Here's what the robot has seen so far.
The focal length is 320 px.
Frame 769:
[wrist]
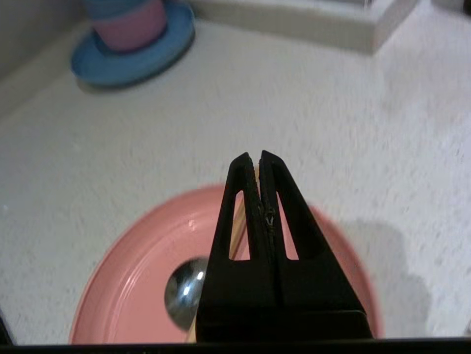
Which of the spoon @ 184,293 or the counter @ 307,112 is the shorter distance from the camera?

The spoon.

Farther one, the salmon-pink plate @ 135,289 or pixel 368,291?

The salmon-pink plate @ 135,289.

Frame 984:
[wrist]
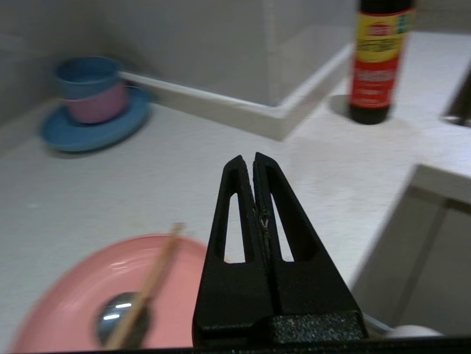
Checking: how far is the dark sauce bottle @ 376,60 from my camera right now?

Around 38.5 cm.

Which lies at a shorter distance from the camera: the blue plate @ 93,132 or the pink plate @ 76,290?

The pink plate.

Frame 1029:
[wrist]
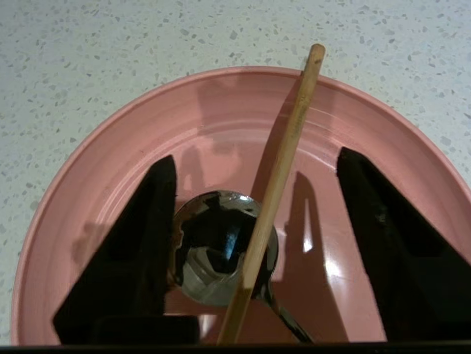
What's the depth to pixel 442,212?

Around 13.8 cm.

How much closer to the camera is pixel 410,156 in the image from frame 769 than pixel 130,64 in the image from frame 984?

34.7 cm.

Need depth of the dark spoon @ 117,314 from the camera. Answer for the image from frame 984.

Around 28.7 cm.

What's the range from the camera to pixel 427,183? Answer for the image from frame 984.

Around 39.2 cm.

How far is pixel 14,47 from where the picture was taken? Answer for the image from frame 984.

Around 57.5 cm.

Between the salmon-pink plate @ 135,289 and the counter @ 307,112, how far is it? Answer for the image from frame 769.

Around 21.8 cm.

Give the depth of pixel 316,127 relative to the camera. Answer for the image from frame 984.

Around 45.6 cm.

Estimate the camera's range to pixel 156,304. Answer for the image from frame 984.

Around 29.3 cm.

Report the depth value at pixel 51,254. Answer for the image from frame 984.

Around 36.2 cm.

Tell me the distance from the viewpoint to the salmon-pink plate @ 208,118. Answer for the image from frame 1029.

Around 16.0 cm.

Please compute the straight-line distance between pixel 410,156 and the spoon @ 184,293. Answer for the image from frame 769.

Around 20.2 cm.

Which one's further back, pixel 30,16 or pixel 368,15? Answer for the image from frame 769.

Pixel 30,16.

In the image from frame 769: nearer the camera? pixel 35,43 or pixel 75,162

Pixel 75,162.

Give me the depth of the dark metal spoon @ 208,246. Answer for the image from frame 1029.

Around 12.5 cm.

